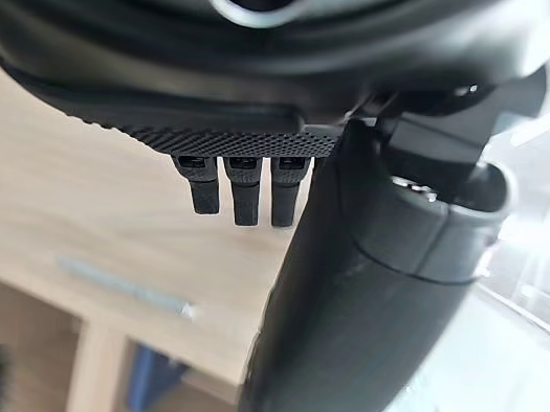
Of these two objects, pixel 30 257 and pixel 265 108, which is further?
pixel 30 257

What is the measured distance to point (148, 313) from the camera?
419 mm

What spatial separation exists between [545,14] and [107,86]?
0.221 feet

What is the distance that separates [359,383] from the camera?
2.71 inches

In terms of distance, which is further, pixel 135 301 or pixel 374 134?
pixel 135 301

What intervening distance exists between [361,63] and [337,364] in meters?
0.059

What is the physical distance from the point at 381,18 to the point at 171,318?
16.96 inches

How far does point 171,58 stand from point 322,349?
2.45 inches

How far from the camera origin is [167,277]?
412mm

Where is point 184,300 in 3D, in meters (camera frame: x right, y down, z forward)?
(-0.116, 0.122, 0.406)

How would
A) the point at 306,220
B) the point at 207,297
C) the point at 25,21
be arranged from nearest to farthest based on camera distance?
the point at 25,21, the point at 306,220, the point at 207,297

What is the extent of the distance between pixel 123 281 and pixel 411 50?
0.462m

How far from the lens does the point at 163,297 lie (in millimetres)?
414

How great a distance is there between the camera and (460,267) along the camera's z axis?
0.055m

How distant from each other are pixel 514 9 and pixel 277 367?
79 mm

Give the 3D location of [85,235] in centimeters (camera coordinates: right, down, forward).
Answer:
(-26.5, 4.2, 44.2)

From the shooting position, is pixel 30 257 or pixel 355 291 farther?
pixel 30 257

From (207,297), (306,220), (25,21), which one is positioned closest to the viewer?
(25,21)

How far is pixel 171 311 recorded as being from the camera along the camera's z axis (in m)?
0.411

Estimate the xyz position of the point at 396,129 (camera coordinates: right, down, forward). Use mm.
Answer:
(22, -14, 58)

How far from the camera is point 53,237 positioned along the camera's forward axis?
1.502 feet

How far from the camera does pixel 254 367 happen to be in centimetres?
8.4

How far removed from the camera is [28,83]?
5.6 cm
